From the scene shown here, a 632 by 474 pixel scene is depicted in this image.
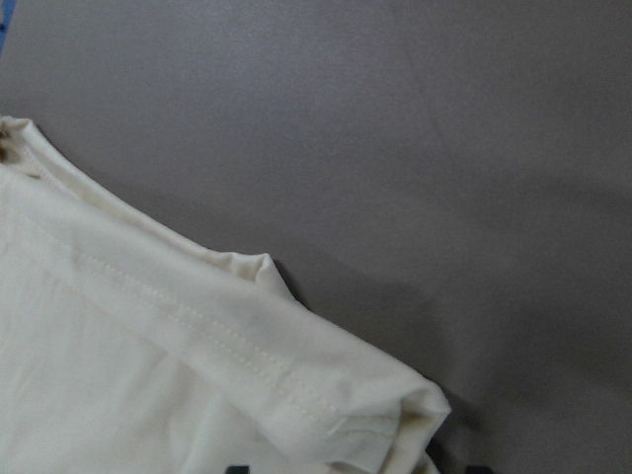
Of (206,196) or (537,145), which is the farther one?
(206,196)

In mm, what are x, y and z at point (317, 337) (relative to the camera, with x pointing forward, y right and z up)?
(160, 0, -36)

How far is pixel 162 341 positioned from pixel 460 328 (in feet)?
0.383

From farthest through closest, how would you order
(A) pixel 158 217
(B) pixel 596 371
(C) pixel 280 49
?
(A) pixel 158 217, (C) pixel 280 49, (B) pixel 596 371

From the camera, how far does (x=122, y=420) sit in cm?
19.3

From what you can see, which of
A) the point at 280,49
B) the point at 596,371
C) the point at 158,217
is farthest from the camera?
the point at 158,217

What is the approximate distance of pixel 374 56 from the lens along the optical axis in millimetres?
164

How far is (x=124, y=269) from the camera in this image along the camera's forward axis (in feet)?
0.628

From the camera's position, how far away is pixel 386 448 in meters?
0.151

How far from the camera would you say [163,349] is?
189mm

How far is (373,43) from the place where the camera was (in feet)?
0.538

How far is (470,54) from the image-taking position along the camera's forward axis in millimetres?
151

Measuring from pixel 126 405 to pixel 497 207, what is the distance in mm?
167

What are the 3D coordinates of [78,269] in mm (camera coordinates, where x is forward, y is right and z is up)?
(203, -106, -15)

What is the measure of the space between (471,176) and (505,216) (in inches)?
0.67

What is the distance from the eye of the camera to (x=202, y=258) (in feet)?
0.607

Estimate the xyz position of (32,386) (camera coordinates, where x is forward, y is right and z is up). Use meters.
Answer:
(0.215, -0.135, -0.072)

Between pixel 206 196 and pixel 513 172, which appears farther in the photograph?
pixel 206 196

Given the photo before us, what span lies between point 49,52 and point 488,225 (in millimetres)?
222

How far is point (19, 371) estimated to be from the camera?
21.9 cm

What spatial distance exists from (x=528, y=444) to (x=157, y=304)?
0.468 ft

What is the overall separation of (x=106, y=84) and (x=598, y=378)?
0.746 feet

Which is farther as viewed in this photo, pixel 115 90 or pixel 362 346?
pixel 115 90
